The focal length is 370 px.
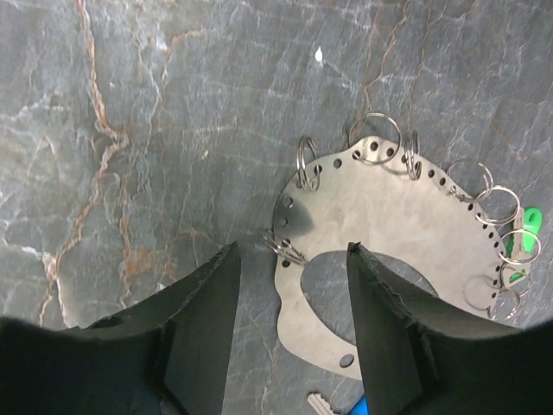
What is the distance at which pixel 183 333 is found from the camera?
0.254 ft

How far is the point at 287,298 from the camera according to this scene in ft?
0.56

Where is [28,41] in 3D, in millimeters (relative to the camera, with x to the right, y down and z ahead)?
(-72, -48, 112)

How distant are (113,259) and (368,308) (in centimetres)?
9.2

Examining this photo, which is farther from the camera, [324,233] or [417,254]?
[417,254]

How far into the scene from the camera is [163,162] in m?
0.14

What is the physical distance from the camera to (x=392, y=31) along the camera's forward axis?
15.3 cm

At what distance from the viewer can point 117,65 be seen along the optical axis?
0.399ft

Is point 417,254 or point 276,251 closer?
point 276,251

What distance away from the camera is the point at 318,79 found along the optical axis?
0.15 metres

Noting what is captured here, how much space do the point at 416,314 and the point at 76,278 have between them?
117mm

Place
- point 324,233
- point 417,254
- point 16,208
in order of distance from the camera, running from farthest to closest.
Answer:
point 417,254
point 324,233
point 16,208

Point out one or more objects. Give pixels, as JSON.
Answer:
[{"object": "keyring", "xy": [383, 208]}]

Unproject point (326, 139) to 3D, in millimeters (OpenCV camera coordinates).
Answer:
(21, -28, 156)

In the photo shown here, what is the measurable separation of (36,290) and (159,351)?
92 millimetres

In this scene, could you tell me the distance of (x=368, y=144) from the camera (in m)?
0.16

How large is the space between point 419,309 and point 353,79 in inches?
4.12

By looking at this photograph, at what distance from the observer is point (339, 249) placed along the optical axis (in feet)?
0.57
